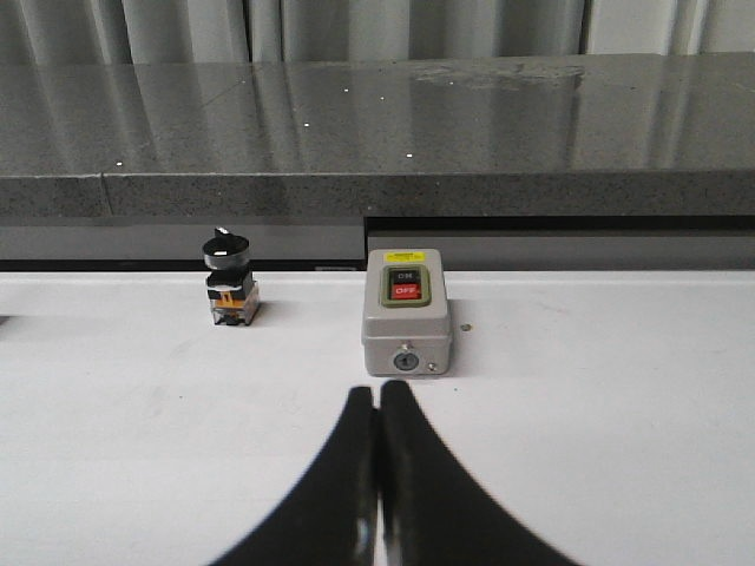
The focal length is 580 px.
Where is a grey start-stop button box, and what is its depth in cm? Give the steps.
Position in the image: (407, 317)
Edges: (364, 313), (449, 311)
Size in the image = sqrt((449 - 364)^2 + (313 - 311)^2) = 85 px
True size ≈ 5.5 cm
Distance from the camera = focal length * true size / size in the image = 580 * 5.5 / 85 = 37.5 cm
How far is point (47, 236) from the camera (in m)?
0.539
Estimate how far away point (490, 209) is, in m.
0.488
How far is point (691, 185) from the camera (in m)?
0.465
